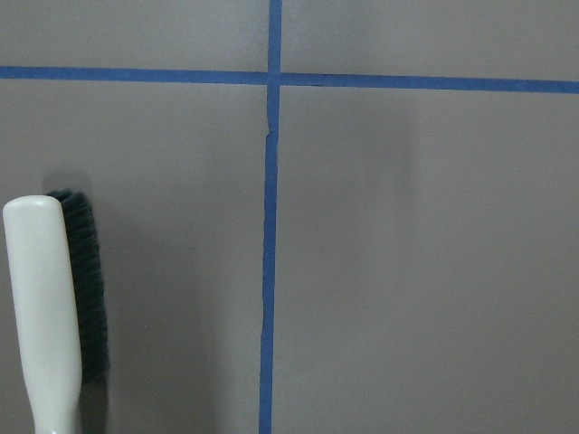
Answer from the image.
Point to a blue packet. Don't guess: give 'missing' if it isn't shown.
missing
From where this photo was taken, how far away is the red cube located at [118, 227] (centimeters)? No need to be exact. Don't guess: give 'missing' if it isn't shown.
missing
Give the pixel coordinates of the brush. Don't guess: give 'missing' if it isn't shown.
[40, 306]
